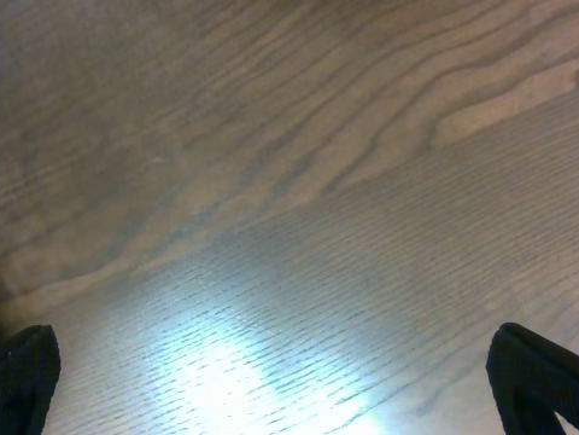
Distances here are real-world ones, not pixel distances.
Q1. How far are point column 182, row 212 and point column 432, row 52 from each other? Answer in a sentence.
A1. That's roughly 7.6 inches.

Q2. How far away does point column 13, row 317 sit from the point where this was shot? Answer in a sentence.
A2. Point column 13, row 317 sits about 10.6 inches away.

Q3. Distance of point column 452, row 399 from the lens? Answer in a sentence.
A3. I'd estimate 11.4 inches.

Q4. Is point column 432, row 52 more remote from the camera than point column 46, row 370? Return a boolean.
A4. True

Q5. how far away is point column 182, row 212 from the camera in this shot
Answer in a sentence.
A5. Point column 182, row 212 sits about 10.3 inches away.

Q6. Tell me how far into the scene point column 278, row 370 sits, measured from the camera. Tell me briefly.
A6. Somewhere near 11.1 inches.

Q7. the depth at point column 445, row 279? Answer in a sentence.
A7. Its depth is about 10.9 inches.

